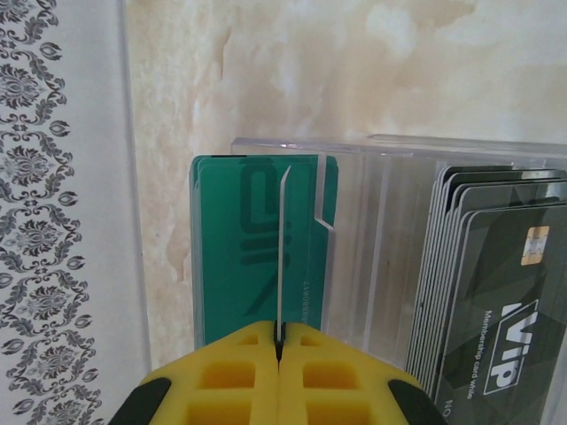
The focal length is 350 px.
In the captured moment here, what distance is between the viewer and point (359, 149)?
0.515 feet

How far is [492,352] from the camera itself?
0.323 ft

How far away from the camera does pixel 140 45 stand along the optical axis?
0.263 meters

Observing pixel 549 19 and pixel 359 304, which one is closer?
pixel 549 19

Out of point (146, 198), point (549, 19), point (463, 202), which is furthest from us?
point (146, 198)

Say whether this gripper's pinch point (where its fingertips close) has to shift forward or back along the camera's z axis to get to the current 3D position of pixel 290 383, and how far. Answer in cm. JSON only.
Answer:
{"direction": "back", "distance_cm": 3.2}

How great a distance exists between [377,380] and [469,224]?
0.147 ft

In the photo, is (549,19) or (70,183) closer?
(549,19)

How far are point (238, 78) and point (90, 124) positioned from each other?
0.570 feet

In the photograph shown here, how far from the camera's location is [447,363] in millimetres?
94

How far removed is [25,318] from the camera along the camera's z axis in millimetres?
293

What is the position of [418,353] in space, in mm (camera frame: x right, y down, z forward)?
(40, 39, 98)

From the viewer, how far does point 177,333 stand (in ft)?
0.981

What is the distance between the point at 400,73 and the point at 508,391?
0.119m

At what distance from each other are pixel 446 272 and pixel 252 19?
16.7 cm

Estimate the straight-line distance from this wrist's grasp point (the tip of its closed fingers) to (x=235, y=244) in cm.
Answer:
3.8

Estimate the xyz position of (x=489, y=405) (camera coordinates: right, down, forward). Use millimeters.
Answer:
(64, 57, 103)

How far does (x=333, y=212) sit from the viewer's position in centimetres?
13.7

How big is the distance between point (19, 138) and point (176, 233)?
14.3cm

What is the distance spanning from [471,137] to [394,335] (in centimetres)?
9.2

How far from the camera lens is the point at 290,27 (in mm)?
173

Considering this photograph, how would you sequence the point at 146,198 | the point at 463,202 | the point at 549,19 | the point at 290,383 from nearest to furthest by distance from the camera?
the point at 290,383
the point at 463,202
the point at 549,19
the point at 146,198

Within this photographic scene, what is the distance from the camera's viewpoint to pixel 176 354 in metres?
0.307

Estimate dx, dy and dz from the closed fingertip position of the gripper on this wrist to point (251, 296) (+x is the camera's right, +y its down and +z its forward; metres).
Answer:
(-0.010, -0.005, 0.033)

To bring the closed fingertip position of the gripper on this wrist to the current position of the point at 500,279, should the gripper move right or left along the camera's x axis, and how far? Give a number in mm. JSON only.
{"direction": "right", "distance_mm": 59}

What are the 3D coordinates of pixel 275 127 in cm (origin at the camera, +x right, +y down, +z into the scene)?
(-0.1, -4.8, 19.0)

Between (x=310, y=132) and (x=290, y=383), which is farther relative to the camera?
(x=310, y=132)
